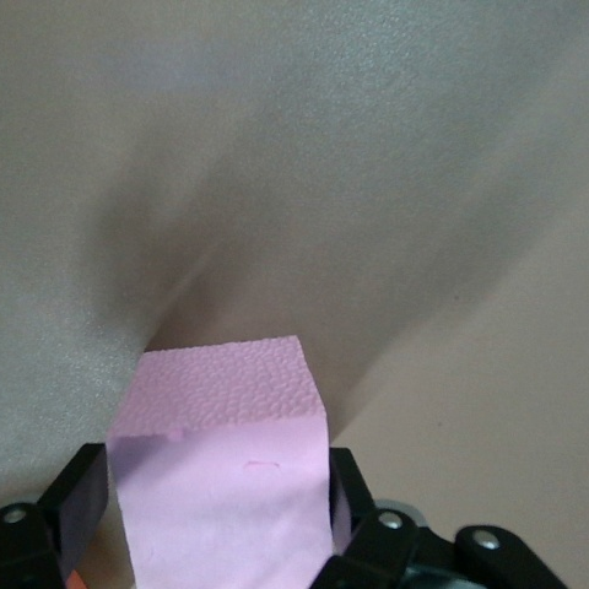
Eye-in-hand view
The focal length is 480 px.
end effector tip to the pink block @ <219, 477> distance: 3.5 centimetres.
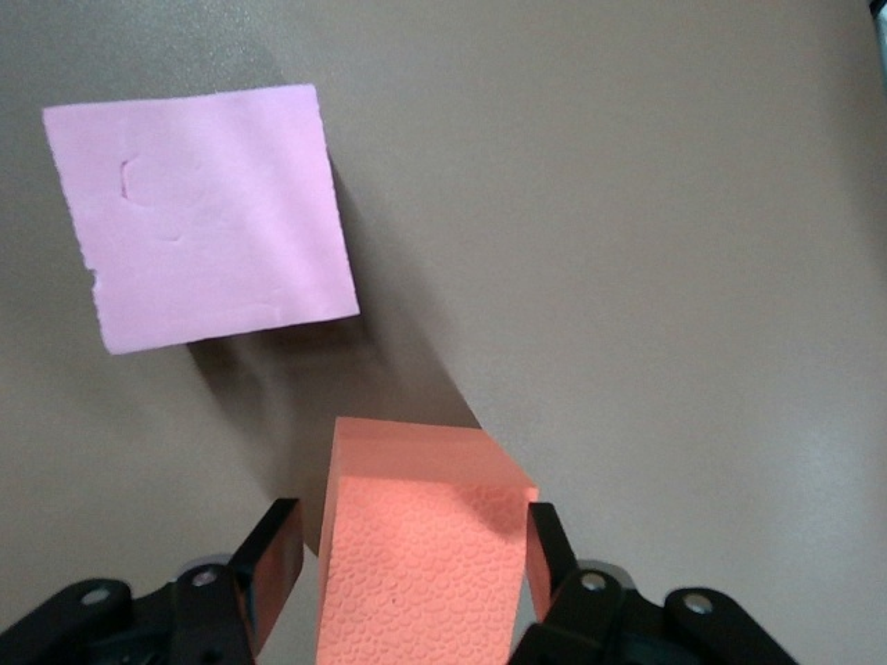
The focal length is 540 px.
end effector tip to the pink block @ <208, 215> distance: 11.0 centimetres.
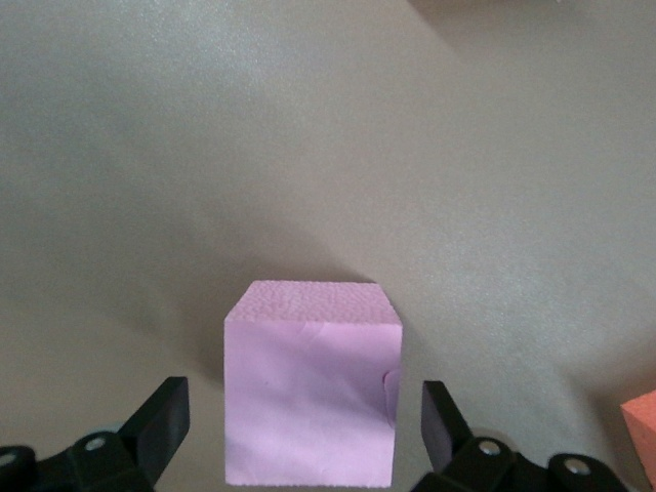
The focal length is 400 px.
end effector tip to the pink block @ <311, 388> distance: 3.1 centimetres.
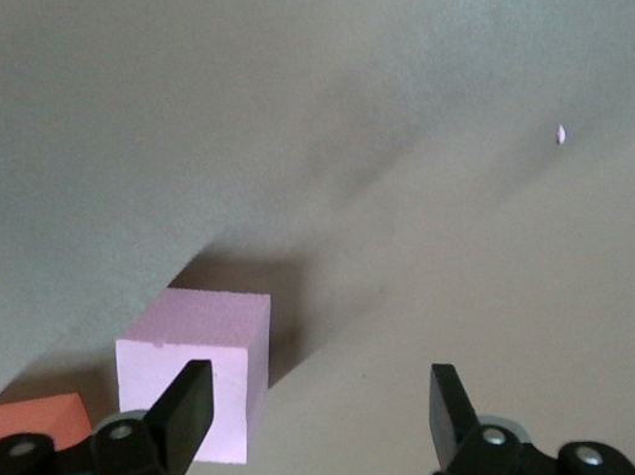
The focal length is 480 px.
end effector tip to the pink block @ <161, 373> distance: 9.1 centimetres.
